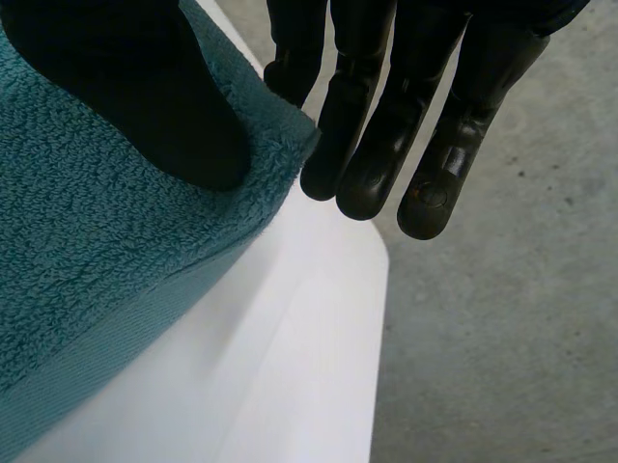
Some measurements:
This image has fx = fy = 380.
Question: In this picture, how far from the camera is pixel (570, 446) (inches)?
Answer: Close to 27.3 in.

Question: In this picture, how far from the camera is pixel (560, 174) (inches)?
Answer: Close to 19.5 in.

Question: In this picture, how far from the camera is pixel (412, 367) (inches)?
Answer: Close to 27.6 in.

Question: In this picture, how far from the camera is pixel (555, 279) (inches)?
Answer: Close to 22.0 in.

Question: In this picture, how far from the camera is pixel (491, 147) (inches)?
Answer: Close to 19.8 in.

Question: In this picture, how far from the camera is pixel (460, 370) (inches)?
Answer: Close to 26.7 in.

